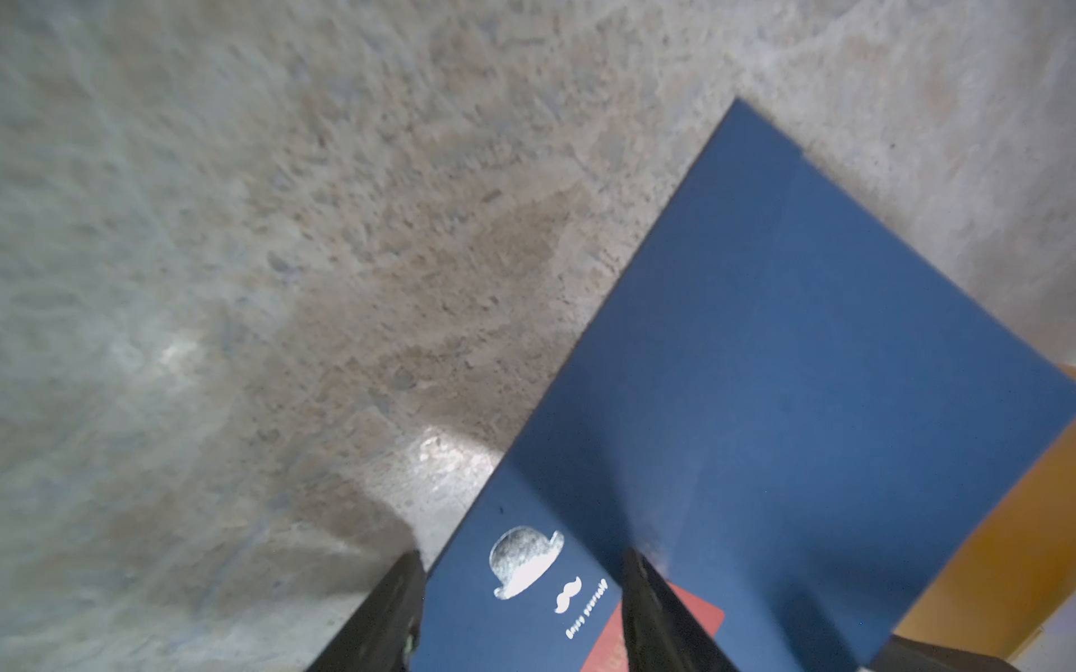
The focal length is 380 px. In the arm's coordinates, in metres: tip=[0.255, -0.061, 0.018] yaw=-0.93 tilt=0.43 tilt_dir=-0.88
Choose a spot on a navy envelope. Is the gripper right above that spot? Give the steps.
Navy envelope: at (790, 416)
Spot straight below the gripper: (518, 544)
Offset right in the image ≈ 0.075 m
Offset up in the image ≈ 0.027 m
Image right, in the arm's axes = (cos(yaw), sin(yaw)) = (cos(-0.93), sin(-0.93)) = (0.598, -0.802)
Image up, in the arm's axes = (-sin(yaw), cos(yaw)) = (0.802, 0.598)
Move = offset right * image right + offset up * image up = 0.075 * (0.598, -0.802) + 0.027 * (0.802, 0.598) = (0.067, -0.044) m
New position = tip + move = (0.255, -0.061) + (0.067, -0.044) = (0.322, -0.105) m
Distance to move = sqrt(0.067^2 + (-0.044)^2) = 0.080 m
Lined up (within 0.02 m)? 0.080 >= 0.02, so no
